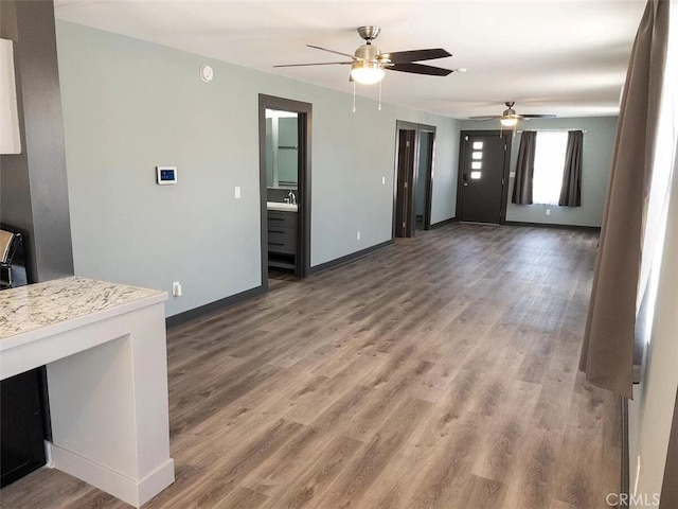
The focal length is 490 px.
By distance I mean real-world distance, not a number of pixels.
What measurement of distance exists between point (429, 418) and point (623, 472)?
1.00 metres

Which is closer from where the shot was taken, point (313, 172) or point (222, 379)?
point (222, 379)

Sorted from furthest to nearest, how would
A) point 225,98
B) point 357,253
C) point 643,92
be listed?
1. point 357,253
2. point 225,98
3. point 643,92

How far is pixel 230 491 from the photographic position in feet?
7.34

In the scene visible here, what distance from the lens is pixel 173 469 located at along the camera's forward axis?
230 cm

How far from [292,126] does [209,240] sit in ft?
9.71

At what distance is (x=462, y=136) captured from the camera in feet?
37.3

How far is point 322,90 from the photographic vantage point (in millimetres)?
6012

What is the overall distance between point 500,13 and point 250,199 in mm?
2968

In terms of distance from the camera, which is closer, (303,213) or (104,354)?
(104,354)

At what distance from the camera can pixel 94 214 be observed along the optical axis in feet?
11.5

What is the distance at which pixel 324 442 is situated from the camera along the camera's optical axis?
2.63 meters

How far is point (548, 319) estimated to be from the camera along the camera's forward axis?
4.73 metres

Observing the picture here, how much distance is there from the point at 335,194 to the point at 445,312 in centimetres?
244

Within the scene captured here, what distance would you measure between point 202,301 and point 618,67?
4.41 m

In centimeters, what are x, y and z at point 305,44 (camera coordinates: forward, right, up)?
(382, -26, 164)

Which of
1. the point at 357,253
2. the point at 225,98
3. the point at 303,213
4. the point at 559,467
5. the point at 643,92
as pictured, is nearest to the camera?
the point at 643,92

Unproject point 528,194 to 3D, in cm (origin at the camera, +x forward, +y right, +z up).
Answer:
(1088, 421, 133)

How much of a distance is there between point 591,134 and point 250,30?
893cm

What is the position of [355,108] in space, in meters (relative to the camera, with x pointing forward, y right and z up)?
(6.84, 0.23, 2.04)

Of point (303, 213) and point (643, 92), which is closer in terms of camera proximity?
point (643, 92)

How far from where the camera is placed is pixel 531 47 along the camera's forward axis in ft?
12.4

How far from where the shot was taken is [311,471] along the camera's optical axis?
2391mm
